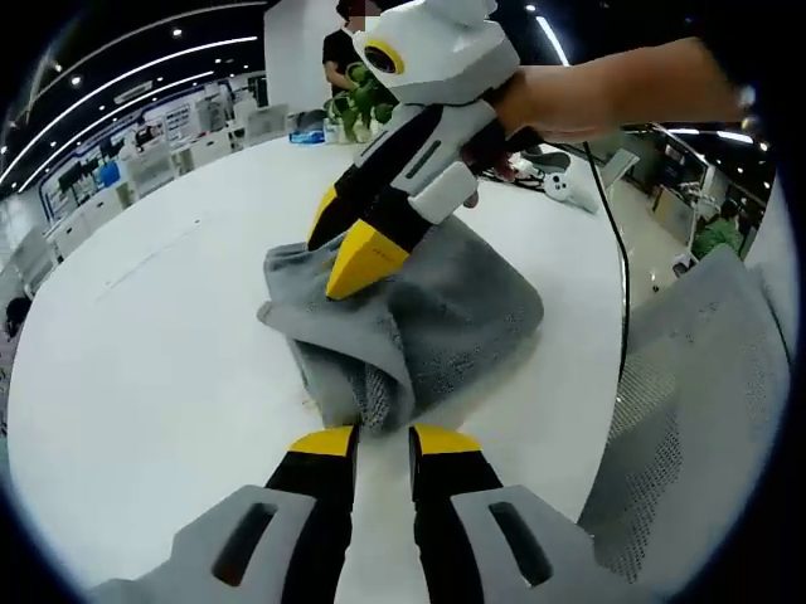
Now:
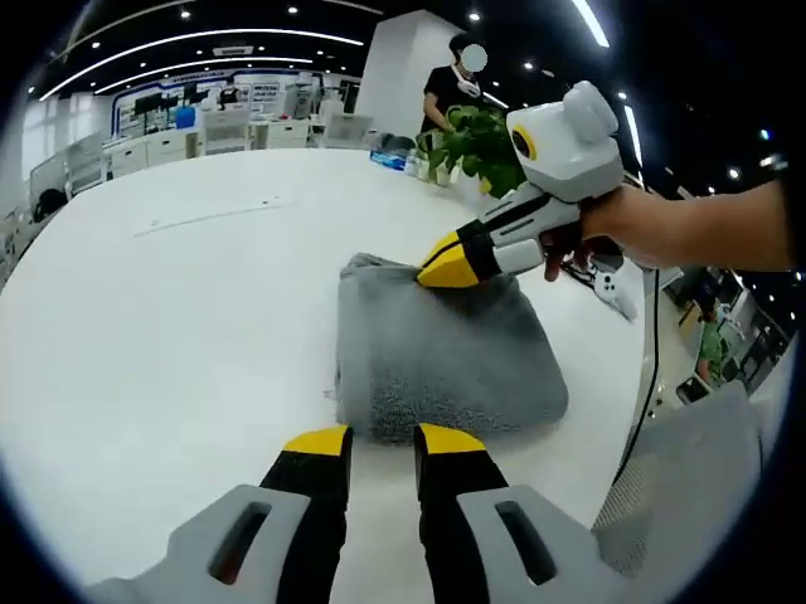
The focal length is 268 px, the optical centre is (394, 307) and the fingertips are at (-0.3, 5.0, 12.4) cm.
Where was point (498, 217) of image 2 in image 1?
[376, 153]
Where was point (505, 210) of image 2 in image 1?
[381, 143]
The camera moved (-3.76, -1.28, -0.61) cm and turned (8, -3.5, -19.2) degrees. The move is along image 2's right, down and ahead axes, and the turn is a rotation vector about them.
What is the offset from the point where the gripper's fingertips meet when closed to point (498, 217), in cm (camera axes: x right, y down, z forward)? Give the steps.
Same point in image 1: (376, 153)
Lens distortion: too large to triangulate
Depth: about 20.2 cm
Right of the camera: about 8.6 cm
Down from the camera: about -7.5 cm
Offset = (right, down, depth) - fingertips = (8.6, -7.5, 20.2) - (-0.3, 5.0, 12.4) = (8.9, -12.5, 7.8) cm
Between the fingers? no
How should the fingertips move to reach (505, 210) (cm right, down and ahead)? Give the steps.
Same point in image 1: (381, 143)
Lens distortion: too large to triangulate
Depth: about 19.8 cm
Right of the camera: about 9.2 cm
Down from the camera: about -8.0 cm
Offset = (right, down, depth) - fingertips = (9.2, -8.0, 19.8) - (-0.3, 5.0, 12.4) = (9.5, -13.0, 7.4) cm
Between the fingers? no
